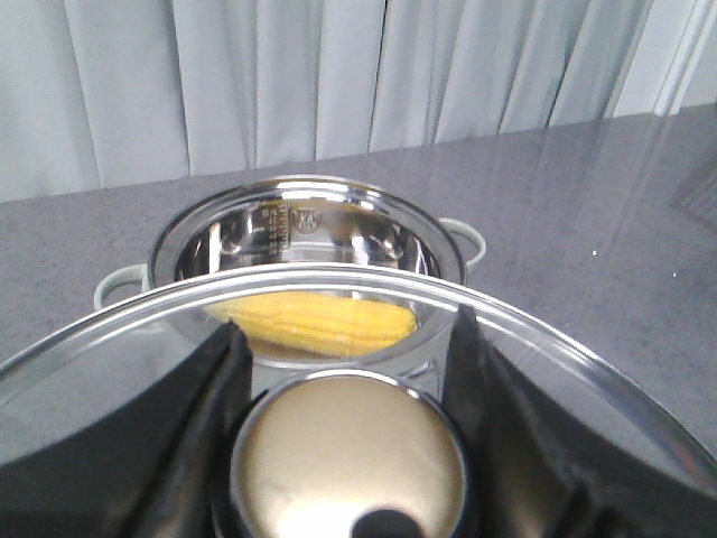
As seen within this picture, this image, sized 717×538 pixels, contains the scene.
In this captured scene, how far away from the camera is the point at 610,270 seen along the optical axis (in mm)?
665

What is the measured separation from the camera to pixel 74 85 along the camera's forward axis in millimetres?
635

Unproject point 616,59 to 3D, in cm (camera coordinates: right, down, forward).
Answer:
(47.3, -33.8, 101.9)

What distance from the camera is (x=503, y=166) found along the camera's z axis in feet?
2.892

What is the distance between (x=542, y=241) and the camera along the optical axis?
71.0 centimetres

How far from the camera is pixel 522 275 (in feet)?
2.110

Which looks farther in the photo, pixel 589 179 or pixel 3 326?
pixel 589 179

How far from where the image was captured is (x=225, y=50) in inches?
27.07

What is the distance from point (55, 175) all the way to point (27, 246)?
114 mm

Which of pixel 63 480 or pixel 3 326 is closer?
pixel 63 480

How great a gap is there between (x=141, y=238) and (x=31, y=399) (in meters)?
0.490

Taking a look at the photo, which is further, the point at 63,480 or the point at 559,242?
the point at 559,242

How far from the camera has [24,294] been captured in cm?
55.2

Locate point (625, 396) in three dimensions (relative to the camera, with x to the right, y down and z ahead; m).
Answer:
(0.080, 0.045, 0.166)

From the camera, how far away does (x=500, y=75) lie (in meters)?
0.918

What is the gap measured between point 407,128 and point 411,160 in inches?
2.40

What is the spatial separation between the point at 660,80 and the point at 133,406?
1.252 meters
